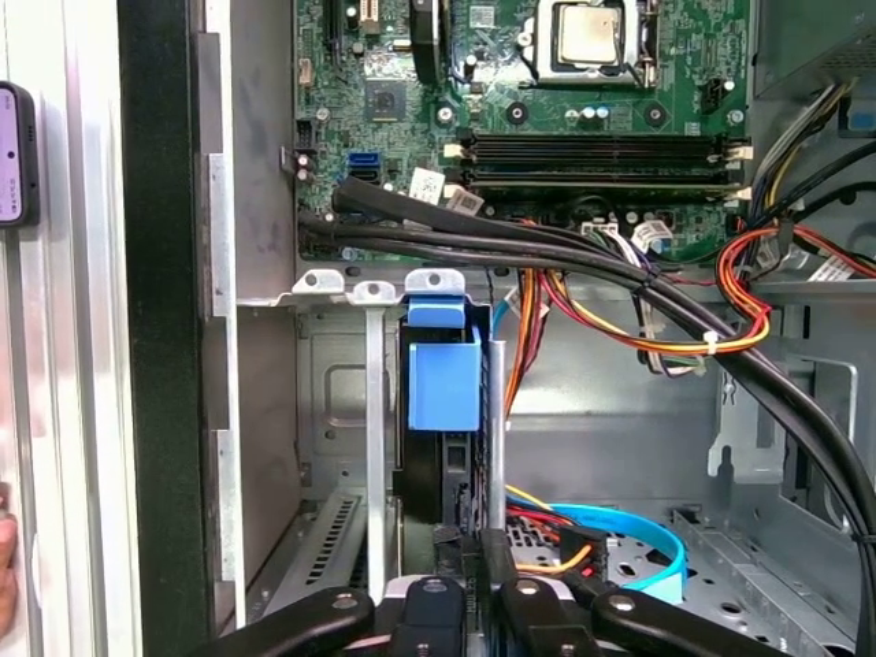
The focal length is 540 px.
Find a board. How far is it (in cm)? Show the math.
Pixel: (342, 110)
Edge pixels: (296, 106), (745, 106)
Size in pixels = 745 − 296 = 449 px
Actual size ≈ 24.5 cm
Distance = focal length × actual size / size in pixels = 540 × 24.5 / 449 = 29.5 cm
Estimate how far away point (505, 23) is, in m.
0.290
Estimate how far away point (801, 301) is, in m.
0.250
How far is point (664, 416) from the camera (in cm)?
32.1
